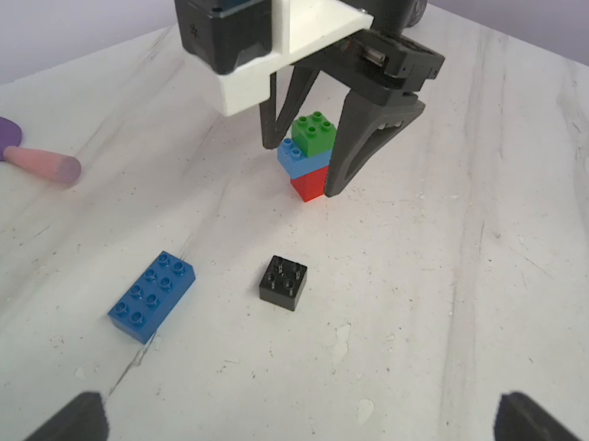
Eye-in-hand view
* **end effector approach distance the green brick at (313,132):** 0.291 meters
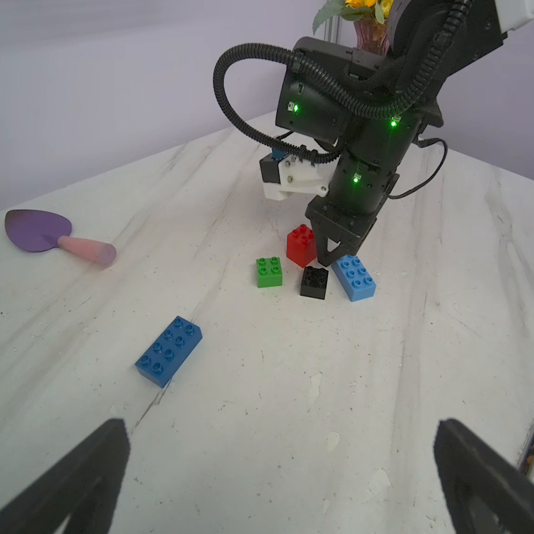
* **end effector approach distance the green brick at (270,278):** 0.290 meters
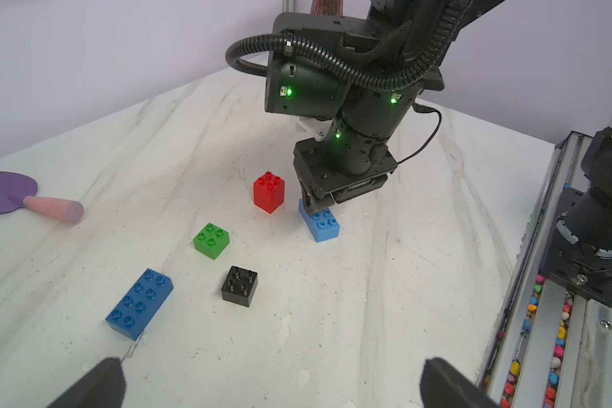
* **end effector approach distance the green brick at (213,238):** 0.259 meters
